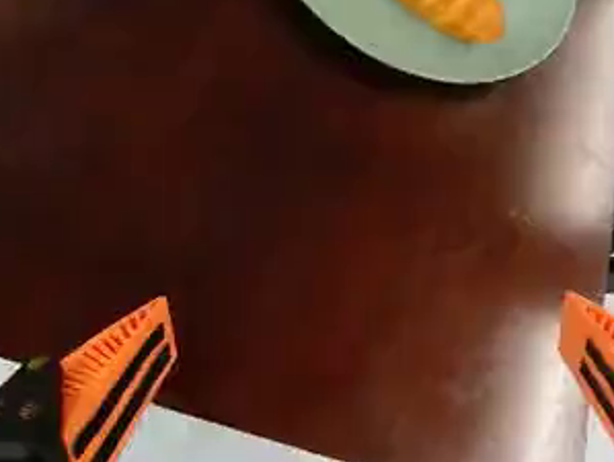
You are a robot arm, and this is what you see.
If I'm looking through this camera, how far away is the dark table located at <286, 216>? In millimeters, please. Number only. 290
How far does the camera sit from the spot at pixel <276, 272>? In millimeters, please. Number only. 283
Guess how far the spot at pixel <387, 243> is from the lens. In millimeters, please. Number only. 298
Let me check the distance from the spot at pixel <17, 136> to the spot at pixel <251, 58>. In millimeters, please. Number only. 134
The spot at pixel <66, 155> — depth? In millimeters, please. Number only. 275
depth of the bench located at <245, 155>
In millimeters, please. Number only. 293
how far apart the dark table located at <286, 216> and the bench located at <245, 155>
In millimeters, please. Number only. 44
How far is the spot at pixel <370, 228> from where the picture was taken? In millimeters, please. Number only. 298
